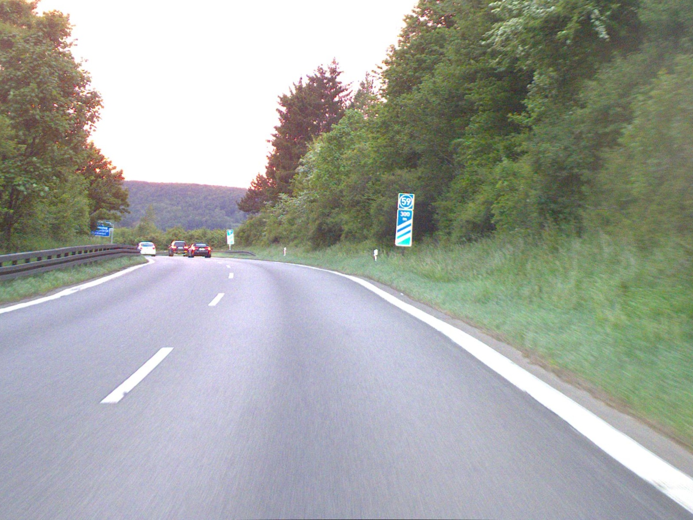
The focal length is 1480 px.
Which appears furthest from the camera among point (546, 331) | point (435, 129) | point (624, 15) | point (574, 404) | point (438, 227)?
point (438, 227)

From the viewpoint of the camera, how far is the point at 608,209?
109ft

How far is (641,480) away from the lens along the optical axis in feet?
30.1

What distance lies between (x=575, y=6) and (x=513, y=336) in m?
18.9

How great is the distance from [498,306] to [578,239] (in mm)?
11464

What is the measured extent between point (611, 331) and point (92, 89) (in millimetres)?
44084

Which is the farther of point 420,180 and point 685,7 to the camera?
point 420,180

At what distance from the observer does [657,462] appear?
9.99 meters

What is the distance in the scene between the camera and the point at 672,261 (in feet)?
74.1

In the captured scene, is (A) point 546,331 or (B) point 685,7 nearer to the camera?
(A) point 546,331

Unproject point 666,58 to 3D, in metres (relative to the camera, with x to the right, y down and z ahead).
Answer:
(7.81, -4.89, 36.14)

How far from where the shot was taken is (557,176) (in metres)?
38.3

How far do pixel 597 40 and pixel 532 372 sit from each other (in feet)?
79.9

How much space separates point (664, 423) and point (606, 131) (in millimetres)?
25607

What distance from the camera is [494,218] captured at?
174 ft

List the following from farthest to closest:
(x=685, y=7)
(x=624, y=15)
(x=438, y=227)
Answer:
1. (x=438, y=227)
2. (x=624, y=15)
3. (x=685, y=7)

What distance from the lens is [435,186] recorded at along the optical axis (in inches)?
2707

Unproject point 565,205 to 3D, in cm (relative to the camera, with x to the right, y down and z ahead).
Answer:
(555, -137, 3749)

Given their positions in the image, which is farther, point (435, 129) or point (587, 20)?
point (435, 129)

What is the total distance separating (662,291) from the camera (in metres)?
20.8

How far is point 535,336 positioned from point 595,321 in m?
1.30

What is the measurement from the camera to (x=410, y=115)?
76.3 m

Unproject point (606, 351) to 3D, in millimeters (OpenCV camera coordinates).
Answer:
(2764, 968, 15772)
